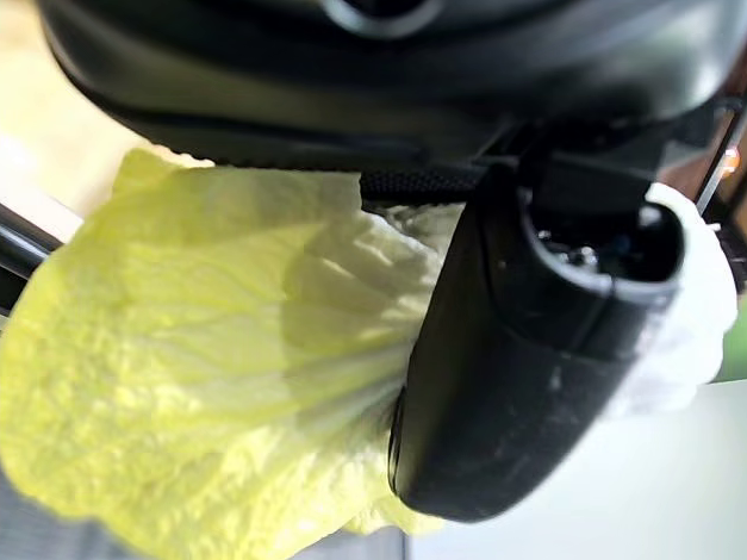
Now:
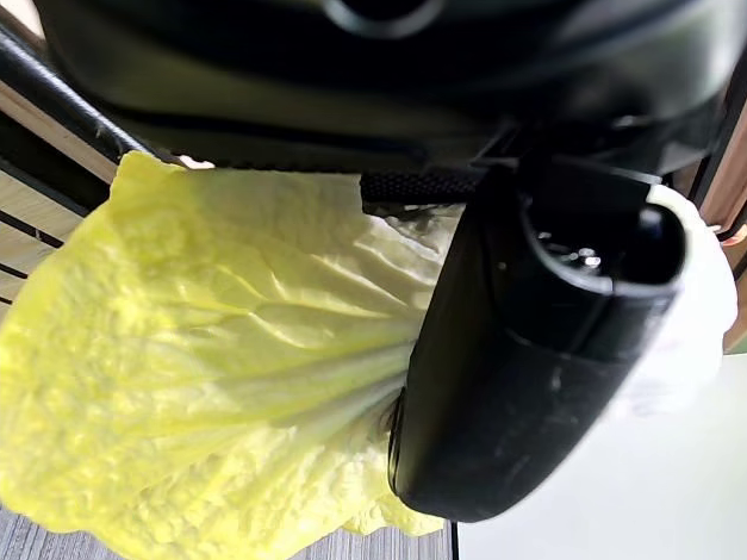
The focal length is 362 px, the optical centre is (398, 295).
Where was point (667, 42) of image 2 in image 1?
on the gripper
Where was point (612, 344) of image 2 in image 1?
on the gripper
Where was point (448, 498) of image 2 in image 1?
on the gripper
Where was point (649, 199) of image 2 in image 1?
on the gripper
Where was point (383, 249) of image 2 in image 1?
moved
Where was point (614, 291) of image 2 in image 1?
on the gripper
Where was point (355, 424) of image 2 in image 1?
moved
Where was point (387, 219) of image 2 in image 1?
on the gripper
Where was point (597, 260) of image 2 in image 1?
on the gripper
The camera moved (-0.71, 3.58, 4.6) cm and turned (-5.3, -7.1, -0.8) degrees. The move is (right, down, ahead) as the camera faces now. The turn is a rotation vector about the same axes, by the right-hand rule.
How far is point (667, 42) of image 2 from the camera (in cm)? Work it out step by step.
Match in image 1: it moves with the camera, so can't triangulate
Depth by eye ≈ 3.9 cm
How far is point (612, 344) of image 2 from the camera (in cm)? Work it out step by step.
Match in image 1: it moves with the camera, so can't triangulate
Depth by eye ≈ 5.2 cm
